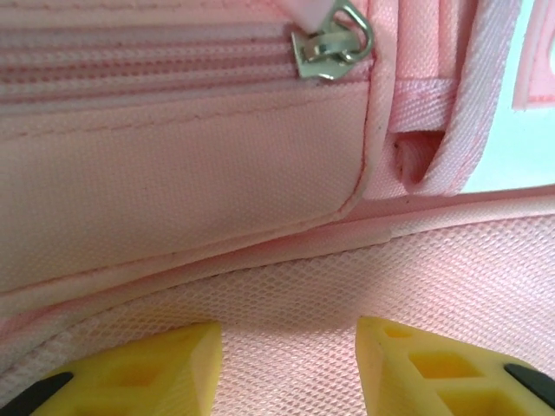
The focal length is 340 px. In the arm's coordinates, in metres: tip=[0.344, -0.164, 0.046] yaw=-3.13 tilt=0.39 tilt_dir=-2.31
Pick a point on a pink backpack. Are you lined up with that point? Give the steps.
Pink backpack: at (187, 181)
Where the gripper would land: (286, 332)
Gap right in the picture ≈ -0.023 m
Gap up in the picture ≈ 0.043 m
Picture right, in the arm's axes = (cos(yaw), sin(yaw)) = (cos(-3.13), sin(-3.13)) = (-1.000, -0.012)
Picture up, in the arm's axes = (-sin(yaw), cos(yaw)) = (0.012, -1.000)
Move = gap right · picture right + gap up · picture up = -0.023 · (-1.000, -0.012) + 0.043 · (0.012, -1.000) = (0.024, -0.043) m
Target = tip + move = (0.344, -0.164) + (0.024, -0.043) = (0.368, -0.207) m
Distance to move = √(0.024² + (-0.043)²) = 0.049 m
Lined up (within 0.02 m)? 0.049 ≥ 0.02, so no
